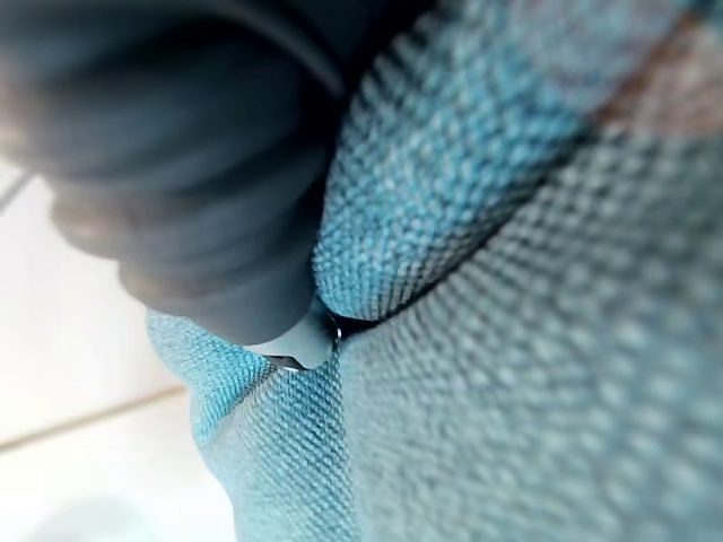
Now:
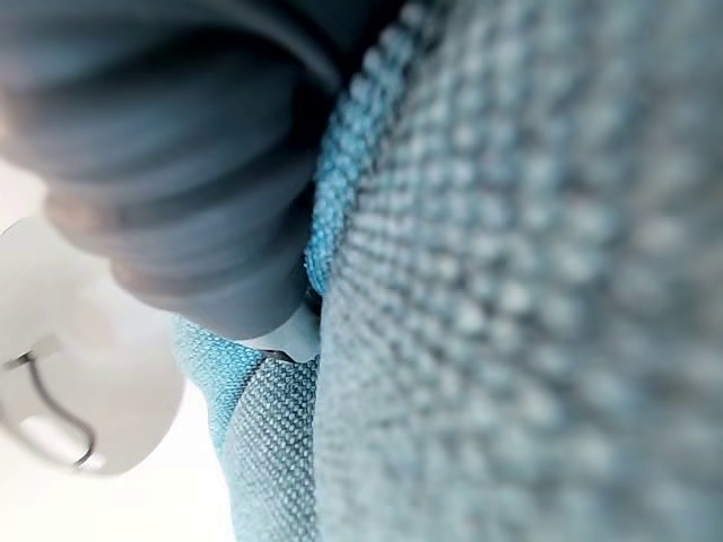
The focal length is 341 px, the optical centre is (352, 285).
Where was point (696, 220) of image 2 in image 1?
out of view
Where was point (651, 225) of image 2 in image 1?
out of view
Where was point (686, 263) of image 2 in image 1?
out of view
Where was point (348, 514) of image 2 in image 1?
out of view
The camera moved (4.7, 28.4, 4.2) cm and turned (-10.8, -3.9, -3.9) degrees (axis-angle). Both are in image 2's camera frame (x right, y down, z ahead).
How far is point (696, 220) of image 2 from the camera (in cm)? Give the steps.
Same point in image 1: out of view, so can't triangulate
Depth ≈ 3.2 cm
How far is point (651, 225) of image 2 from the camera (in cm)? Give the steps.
Same point in image 1: out of view, so can't triangulate
Depth ≈ 3.2 cm
